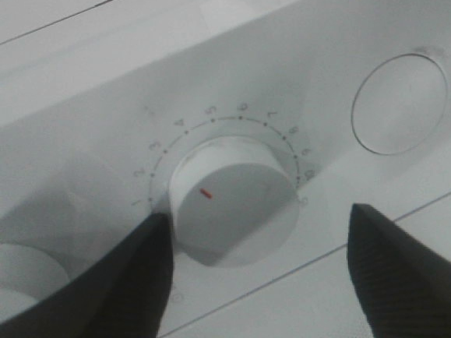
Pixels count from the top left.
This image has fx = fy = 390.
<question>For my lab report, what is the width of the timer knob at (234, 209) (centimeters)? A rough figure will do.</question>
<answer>4 cm</answer>
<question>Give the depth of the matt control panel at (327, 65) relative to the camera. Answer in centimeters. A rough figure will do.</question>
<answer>12 cm</answer>
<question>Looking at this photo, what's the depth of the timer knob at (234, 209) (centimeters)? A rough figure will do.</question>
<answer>11 cm</answer>
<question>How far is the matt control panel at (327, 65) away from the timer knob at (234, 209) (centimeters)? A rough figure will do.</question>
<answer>5 cm</answer>
